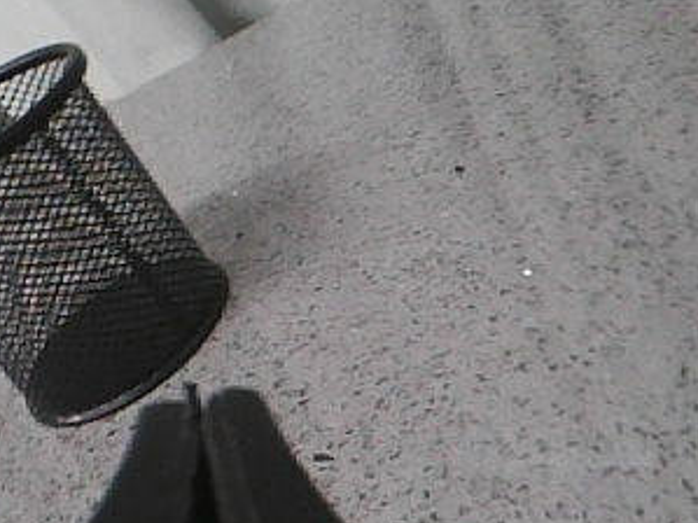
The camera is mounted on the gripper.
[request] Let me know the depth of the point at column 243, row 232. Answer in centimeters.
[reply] 42 cm
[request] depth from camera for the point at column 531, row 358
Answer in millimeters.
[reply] 286 mm
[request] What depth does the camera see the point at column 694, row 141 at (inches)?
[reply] 13 in
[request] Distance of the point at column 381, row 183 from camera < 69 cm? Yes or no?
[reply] Yes
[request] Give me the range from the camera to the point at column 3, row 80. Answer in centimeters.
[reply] 38 cm
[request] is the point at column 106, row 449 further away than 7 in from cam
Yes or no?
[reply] Yes
